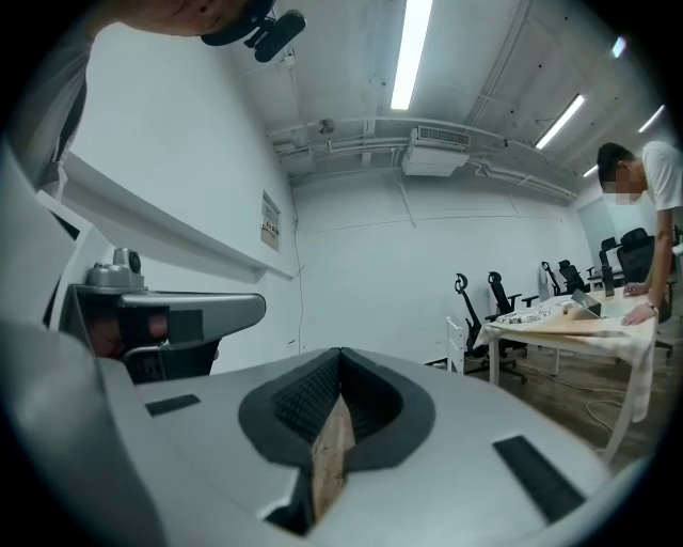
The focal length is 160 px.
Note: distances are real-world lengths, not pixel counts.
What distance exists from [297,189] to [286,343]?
2.164m

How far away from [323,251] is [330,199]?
81.3 centimetres

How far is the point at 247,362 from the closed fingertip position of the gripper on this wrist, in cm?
127.5

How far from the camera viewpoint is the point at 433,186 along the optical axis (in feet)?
7.308

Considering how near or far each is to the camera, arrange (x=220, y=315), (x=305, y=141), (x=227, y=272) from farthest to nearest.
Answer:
1. (x=305, y=141)
2. (x=227, y=272)
3. (x=220, y=315)

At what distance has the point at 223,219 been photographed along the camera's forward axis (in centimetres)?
82.2

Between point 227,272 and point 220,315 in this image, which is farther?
point 227,272

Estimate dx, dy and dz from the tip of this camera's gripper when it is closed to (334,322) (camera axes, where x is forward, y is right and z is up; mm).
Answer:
(1848, -73, -566)

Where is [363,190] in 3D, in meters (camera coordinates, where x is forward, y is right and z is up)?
(2.260, 0.335, 1.222)

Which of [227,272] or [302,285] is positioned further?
[302,285]

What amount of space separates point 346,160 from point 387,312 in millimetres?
2309

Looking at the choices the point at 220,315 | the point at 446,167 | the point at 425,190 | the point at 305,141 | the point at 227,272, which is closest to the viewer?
the point at 220,315

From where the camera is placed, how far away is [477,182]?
7.256 feet

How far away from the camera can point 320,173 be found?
7.236 ft

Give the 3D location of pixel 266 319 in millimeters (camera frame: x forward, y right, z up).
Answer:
(1312, -654, -418)

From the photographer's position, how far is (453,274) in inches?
77.58

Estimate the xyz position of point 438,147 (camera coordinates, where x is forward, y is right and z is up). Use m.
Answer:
(1.626, 1.277, 1.636)

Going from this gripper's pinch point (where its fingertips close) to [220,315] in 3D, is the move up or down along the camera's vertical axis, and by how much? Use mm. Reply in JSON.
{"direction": "up", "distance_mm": 23}

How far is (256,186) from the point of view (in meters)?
1.228

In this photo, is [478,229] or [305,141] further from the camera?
[478,229]

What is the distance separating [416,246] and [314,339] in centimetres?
182.2

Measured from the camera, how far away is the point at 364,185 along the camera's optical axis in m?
2.272

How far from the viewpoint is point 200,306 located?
8.3 cm

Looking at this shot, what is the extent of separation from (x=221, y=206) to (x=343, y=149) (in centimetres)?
174.5

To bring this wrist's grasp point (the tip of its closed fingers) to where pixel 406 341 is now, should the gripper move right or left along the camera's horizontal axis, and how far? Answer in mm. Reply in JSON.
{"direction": "right", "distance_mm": 821}

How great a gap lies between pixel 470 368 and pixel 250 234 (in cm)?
263.0

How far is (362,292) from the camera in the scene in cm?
200.4
